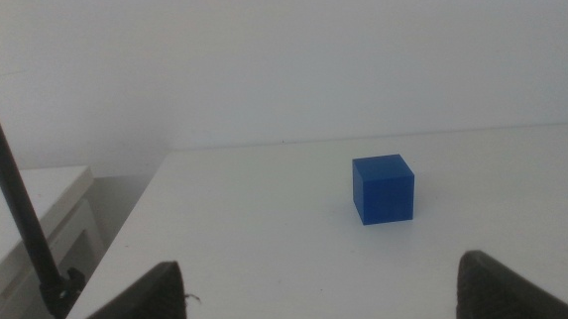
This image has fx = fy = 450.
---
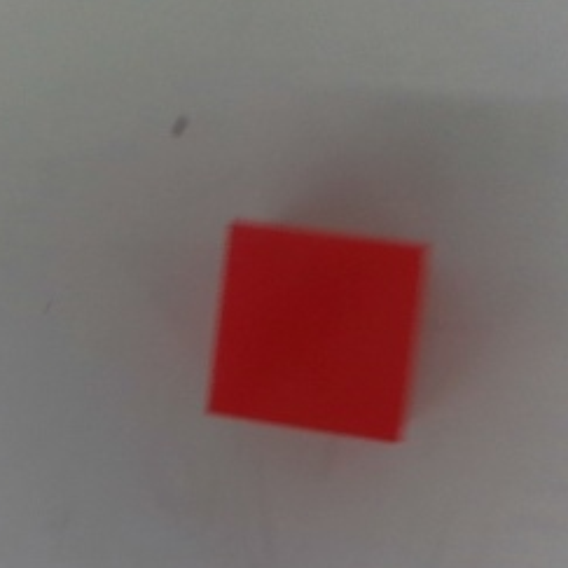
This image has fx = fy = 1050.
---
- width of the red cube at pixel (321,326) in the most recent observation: 4.7 cm.
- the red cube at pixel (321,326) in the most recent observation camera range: 24.9 cm.
